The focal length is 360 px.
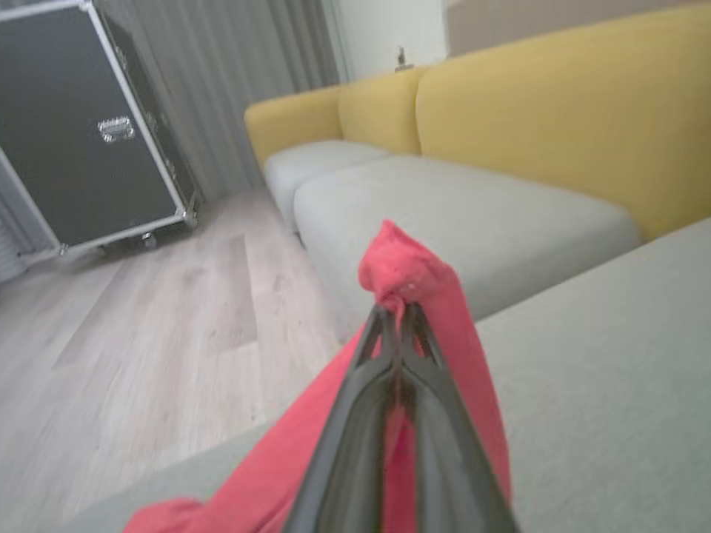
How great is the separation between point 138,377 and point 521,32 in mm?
1735

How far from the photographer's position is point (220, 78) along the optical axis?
122.40 inches

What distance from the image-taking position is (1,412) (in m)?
1.163

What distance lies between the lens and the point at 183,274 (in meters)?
1.855

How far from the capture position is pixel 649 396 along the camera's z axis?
10.26 inches

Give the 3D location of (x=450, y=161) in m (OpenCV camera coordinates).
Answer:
(0.336, -0.369, 1.259)

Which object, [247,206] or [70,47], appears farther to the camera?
[247,206]

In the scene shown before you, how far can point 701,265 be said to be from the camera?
1.308ft

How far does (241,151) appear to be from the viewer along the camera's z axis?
3.324m

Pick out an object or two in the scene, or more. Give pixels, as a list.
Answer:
- red garment (409, 278)

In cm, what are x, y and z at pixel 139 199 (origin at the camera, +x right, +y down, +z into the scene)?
(-124.1, -38.5, 222.5)

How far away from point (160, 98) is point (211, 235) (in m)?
1.477

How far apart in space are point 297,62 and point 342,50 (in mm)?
434

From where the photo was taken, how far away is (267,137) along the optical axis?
8.416ft

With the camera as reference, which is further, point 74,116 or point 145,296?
point 74,116

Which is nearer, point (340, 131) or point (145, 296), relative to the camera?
point (145, 296)

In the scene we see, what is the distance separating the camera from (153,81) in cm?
298.0

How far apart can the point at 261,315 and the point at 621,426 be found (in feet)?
3.922
